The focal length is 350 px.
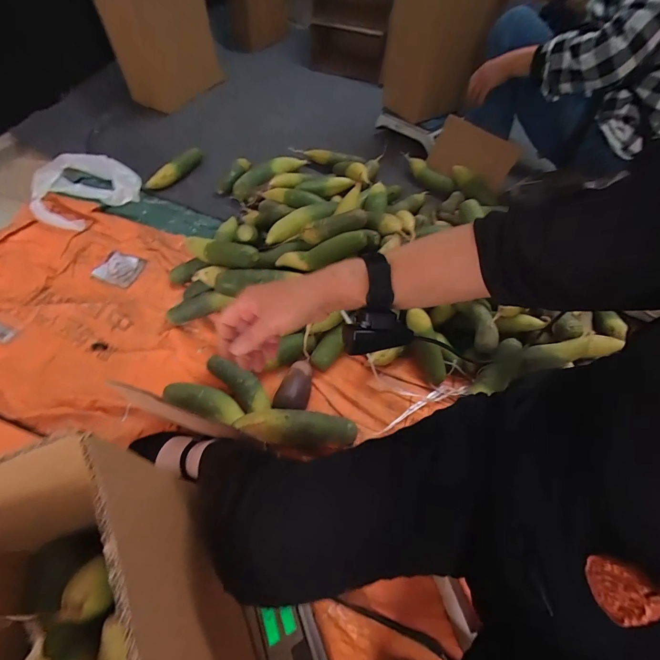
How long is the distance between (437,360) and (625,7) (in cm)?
78.4

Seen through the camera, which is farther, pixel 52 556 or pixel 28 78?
pixel 28 78

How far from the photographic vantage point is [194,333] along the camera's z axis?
0.882m

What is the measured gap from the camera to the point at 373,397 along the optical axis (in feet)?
2.608

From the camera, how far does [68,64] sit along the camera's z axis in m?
1.347

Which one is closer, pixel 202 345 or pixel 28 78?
pixel 202 345

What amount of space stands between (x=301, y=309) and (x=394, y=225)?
0.593 metres

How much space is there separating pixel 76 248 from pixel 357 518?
1.078m

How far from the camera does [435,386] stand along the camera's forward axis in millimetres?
820

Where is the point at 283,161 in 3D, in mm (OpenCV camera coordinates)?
(-165, -592, 1227)

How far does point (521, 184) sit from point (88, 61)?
1.722 metres

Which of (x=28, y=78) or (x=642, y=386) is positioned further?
(x=28, y=78)

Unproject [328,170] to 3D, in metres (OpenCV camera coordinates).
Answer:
(-0.004, -0.592, 1.289)

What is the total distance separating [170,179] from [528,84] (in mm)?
1092

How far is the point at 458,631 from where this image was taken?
1.885 ft

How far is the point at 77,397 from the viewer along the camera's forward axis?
28.75 inches

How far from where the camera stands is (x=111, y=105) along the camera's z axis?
58.73 inches

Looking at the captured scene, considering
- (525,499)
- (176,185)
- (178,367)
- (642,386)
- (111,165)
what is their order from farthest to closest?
(176,185)
(111,165)
(178,367)
(525,499)
(642,386)

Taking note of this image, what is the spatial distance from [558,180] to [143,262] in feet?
4.471

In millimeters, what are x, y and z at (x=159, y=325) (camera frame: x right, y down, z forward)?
(-429, -11, 879)

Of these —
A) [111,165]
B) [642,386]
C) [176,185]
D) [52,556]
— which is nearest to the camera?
[642,386]

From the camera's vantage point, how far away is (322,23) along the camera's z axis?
5.794 ft

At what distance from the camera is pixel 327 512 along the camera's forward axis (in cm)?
35.7
